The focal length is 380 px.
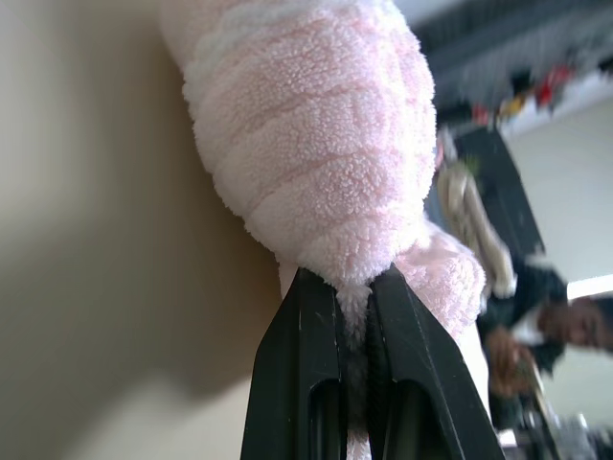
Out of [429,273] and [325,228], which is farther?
[429,273]

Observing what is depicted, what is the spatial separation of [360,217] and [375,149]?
0.045ft

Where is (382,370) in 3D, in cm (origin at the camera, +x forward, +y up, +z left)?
(6.2, -2.3, -1.3)

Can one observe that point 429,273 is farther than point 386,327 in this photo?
Yes

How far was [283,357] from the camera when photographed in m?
0.063

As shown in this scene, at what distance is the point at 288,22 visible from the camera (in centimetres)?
7.8

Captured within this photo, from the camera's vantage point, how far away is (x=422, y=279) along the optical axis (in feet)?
0.303

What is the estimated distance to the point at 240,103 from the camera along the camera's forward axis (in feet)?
0.262

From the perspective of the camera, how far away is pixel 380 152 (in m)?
0.074

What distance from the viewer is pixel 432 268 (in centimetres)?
9.4

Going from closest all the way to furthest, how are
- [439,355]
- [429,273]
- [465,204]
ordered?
1. [439,355]
2. [429,273]
3. [465,204]

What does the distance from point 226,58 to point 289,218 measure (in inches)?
1.53

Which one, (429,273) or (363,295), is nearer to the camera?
(363,295)

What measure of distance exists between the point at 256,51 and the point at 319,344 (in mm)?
60

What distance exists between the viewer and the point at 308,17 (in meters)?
0.078

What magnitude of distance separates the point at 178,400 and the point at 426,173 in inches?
3.10

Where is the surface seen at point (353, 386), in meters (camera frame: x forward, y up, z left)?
(0.071, -0.029, -0.009)

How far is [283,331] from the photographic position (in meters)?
0.067

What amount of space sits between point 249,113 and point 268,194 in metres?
0.017

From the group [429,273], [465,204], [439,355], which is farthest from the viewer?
[465,204]

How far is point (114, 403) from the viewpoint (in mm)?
76

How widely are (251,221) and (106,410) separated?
4.8 cm

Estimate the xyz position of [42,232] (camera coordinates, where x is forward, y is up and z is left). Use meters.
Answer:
(0.076, 0.000, 0.054)
